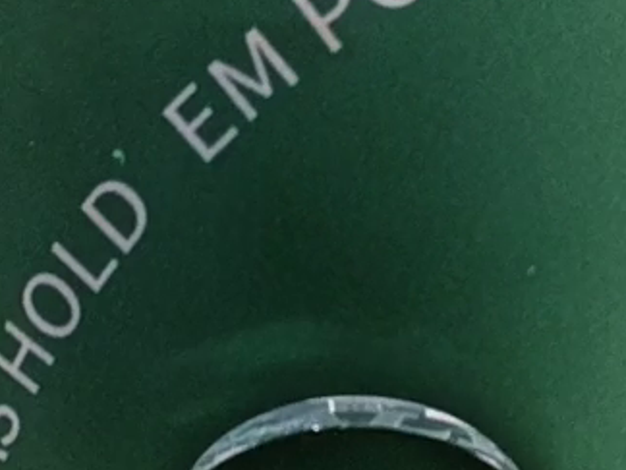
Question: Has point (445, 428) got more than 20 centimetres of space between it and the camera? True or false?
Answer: false

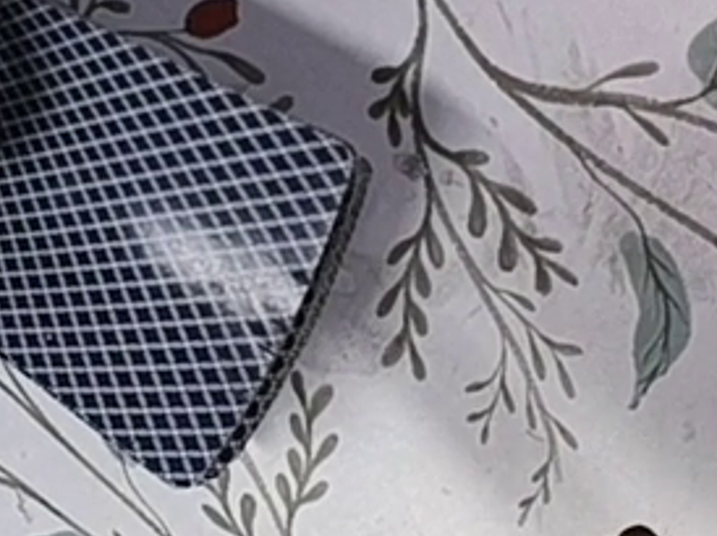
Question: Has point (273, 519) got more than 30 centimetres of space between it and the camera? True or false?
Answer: false

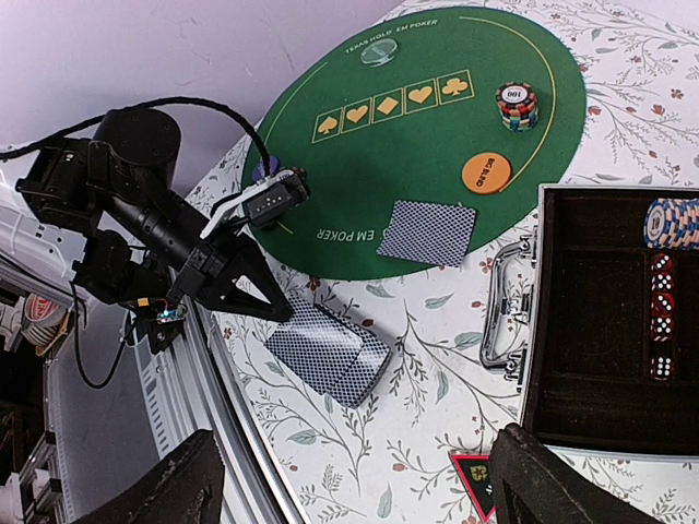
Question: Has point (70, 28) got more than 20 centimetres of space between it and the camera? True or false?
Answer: true

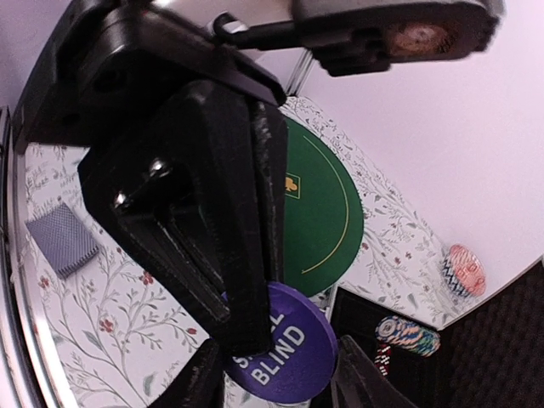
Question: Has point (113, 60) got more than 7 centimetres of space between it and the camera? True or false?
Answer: false

